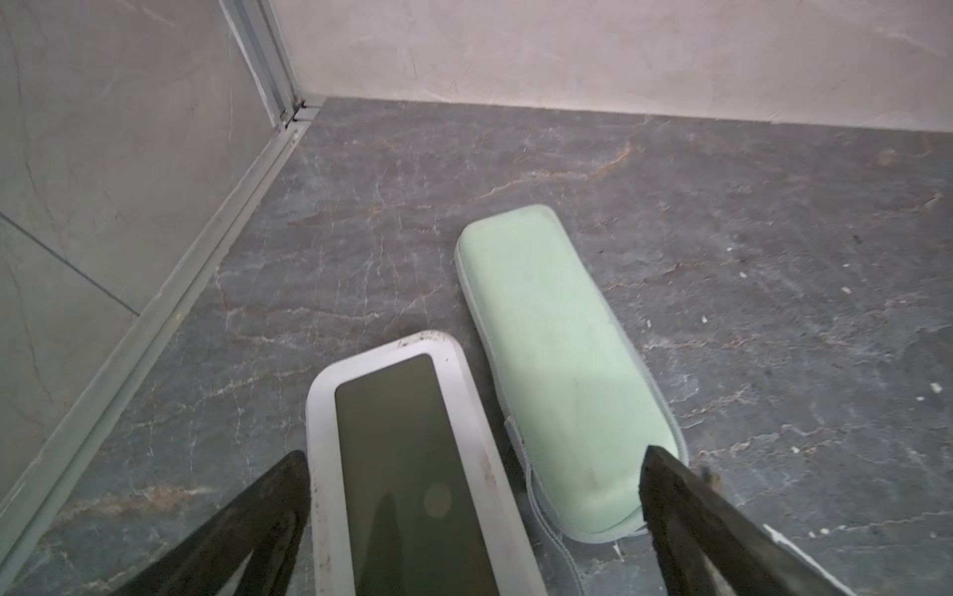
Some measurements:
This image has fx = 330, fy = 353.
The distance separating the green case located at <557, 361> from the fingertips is 84 millimeters.
